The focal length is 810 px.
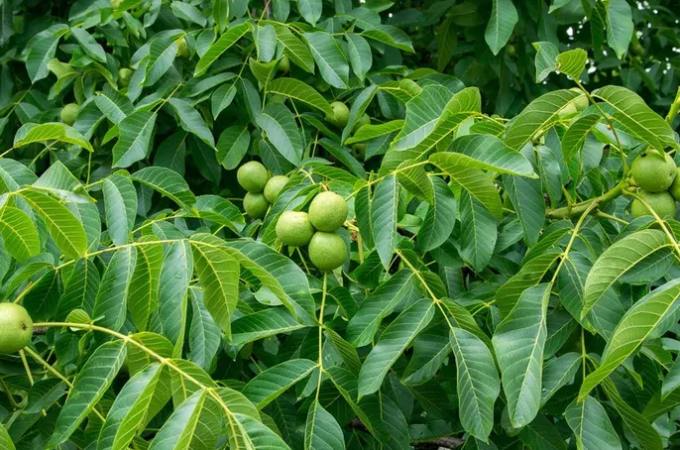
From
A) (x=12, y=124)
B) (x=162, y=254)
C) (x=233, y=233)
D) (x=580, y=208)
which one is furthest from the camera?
(x=12, y=124)

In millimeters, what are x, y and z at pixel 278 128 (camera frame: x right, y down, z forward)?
(-177, -275, 2296)

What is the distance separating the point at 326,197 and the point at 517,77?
69.8 inches

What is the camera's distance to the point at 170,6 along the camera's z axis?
105 inches

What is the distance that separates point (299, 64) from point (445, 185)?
0.92 meters

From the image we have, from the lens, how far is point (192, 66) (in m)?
2.64

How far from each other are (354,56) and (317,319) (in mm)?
1183

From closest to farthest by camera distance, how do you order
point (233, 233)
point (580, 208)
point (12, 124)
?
point (580, 208) < point (233, 233) < point (12, 124)

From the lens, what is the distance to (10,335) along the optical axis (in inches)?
55.2

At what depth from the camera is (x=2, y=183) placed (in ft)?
5.57

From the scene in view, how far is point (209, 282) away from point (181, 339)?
4.9 inches

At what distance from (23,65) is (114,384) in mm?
1797

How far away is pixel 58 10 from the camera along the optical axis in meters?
3.39

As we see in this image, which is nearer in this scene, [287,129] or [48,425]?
[48,425]

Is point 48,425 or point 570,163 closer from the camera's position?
point 48,425

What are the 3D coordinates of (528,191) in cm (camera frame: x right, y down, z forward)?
(38, -7, 163)

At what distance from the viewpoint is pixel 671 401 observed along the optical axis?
1492mm

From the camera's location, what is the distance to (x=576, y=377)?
1695 millimetres

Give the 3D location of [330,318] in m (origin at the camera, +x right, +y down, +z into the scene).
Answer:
(-0.02, 0.21, 1.78)

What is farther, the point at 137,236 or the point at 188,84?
the point at 188,84

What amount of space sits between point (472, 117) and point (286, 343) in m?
0.62

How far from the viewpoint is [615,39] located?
255 cm

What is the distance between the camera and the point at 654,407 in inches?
58.8
